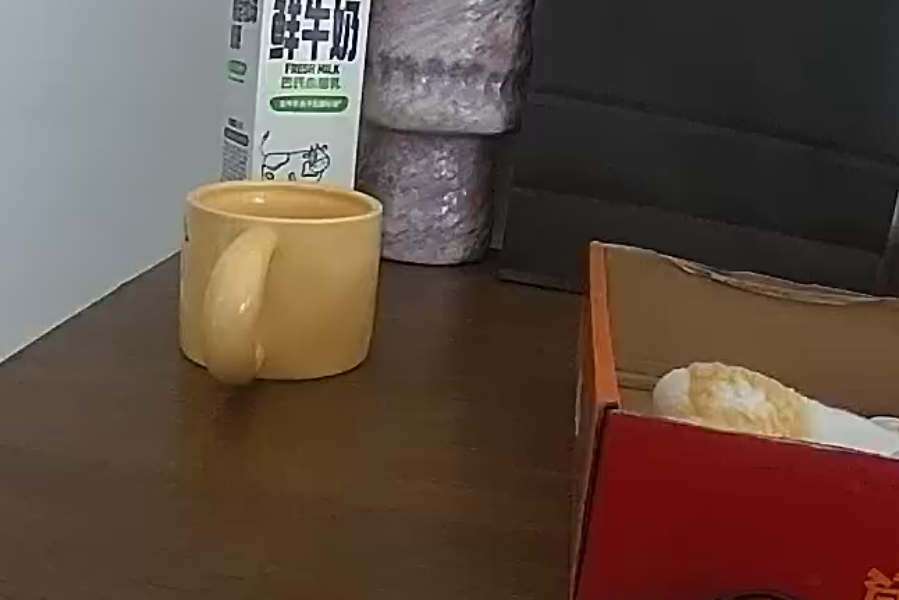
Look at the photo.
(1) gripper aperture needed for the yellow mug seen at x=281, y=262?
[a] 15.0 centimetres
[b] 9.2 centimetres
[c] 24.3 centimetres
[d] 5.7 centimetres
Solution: [b] 9.2 centimetres
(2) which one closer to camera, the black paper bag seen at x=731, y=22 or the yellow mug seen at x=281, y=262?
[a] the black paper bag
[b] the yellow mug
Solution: [b] the yellow mug
